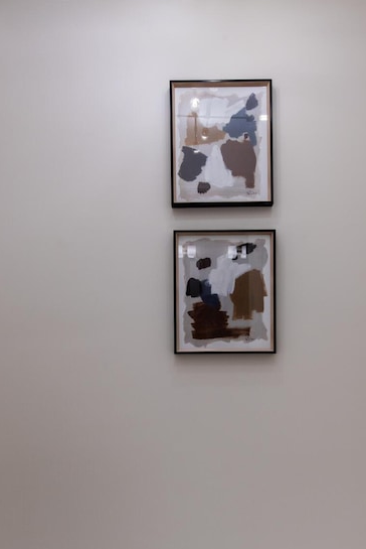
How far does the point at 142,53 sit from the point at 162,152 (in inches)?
14.8

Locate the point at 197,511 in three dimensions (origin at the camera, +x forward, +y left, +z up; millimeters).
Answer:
(1823, -55, -894)

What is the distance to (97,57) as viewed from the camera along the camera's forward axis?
1.99 metres

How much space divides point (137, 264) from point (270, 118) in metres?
0.73

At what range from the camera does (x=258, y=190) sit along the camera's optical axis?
1.90 metres

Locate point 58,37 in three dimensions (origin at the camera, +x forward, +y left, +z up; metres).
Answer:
(2.00, 0.46, 0.88)

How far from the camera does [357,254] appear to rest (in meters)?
1.88

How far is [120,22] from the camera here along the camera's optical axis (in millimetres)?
1998

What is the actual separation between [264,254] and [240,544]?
3.59 feet

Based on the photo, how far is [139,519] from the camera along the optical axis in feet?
6.00

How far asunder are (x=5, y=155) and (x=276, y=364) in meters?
1.29

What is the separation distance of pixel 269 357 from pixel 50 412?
2.80 ft

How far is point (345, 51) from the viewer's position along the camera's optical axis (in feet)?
6.39

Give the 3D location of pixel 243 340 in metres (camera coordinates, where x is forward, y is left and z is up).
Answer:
(1.86, -0.23, -0.25)

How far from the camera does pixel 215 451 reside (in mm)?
1845

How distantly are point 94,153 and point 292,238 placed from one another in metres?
0.81

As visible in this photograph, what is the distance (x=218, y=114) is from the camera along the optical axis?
1.93m

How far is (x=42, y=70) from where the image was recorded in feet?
6.55
